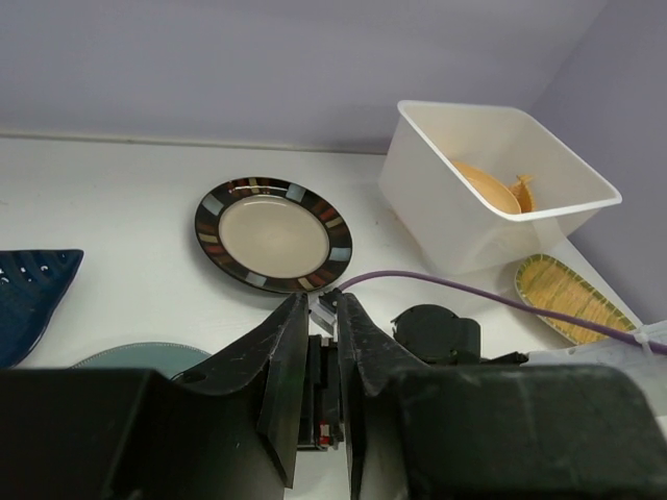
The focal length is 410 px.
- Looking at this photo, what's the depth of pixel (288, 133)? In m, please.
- about 0.755 metres
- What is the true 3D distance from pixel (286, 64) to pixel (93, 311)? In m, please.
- about 0.463 metres
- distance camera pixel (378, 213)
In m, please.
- about 0.705 metres
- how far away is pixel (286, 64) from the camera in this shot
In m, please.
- about 0.650 metres
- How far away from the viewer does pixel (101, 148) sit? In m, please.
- about 0.597 metres
